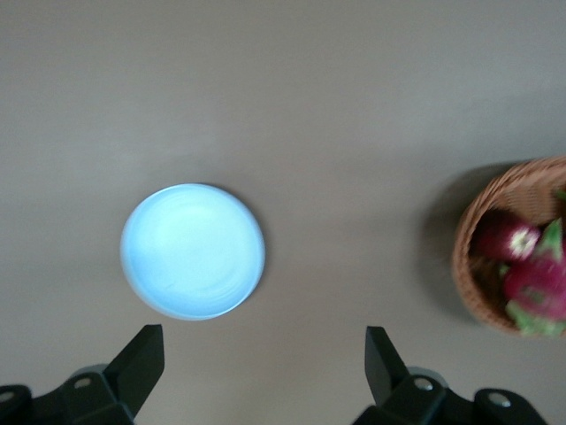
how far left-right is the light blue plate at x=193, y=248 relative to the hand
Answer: Left 12.8 cm.
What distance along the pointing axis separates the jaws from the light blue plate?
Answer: 34.4 cm.
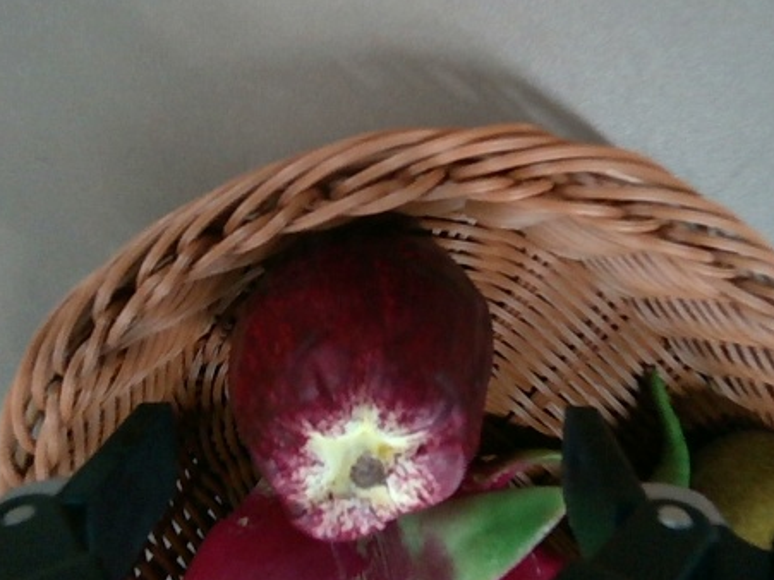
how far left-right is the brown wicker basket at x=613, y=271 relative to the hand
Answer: Right 7.4 cm.
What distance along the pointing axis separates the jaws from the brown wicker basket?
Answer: 4.8 cm.
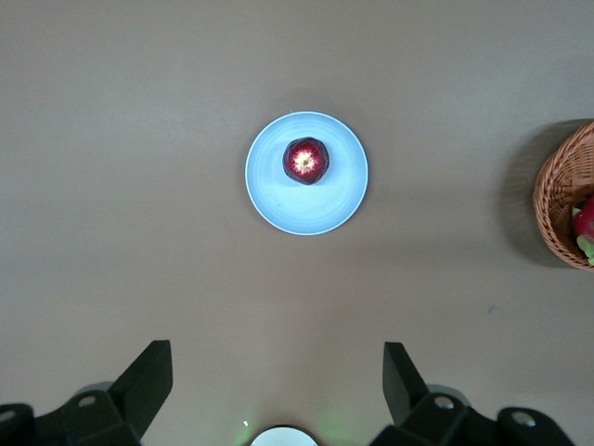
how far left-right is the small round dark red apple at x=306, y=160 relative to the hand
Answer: Right 1.9 cm.
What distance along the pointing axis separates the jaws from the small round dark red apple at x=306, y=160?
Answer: 36.8 cm.
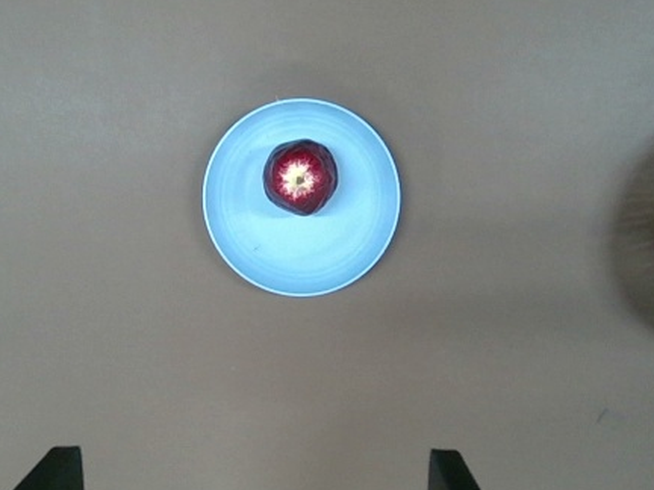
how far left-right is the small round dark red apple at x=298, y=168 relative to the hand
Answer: Right 1.5 cm.
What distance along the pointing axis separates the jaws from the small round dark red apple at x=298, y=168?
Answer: 37.5 cm.
